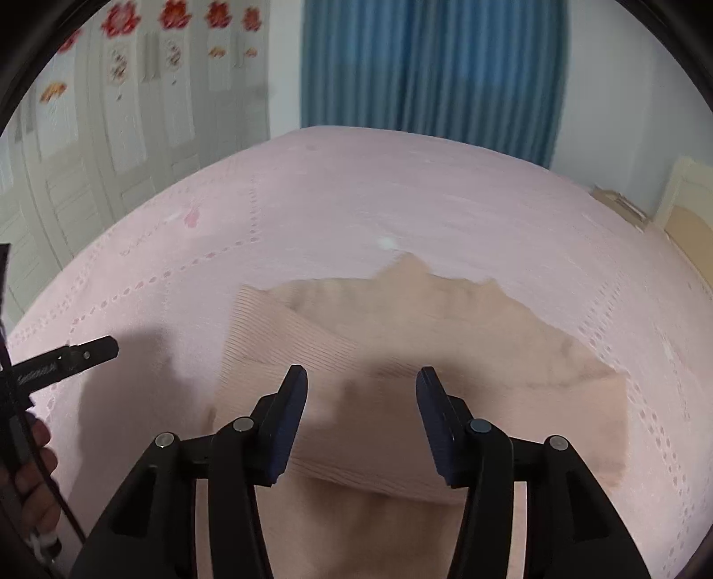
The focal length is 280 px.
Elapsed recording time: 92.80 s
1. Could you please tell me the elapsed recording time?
The elapsed recording time is 92.80 s.
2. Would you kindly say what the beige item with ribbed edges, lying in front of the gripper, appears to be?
It appears to be a folded knit sweater.
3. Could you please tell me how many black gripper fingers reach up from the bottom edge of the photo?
Two fingers
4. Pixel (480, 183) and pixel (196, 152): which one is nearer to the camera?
pixel (480, 183)
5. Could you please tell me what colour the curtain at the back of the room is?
The curtain is blue.
